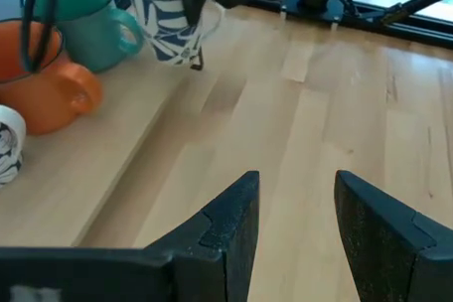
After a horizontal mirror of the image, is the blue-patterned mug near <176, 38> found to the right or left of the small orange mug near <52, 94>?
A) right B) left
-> B
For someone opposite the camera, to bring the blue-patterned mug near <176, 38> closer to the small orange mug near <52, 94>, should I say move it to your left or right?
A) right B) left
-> A
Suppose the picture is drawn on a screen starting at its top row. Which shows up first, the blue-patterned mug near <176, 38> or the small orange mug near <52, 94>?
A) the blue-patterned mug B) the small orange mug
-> A
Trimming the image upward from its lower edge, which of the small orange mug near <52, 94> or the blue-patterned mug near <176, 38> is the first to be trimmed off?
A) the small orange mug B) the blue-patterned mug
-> A
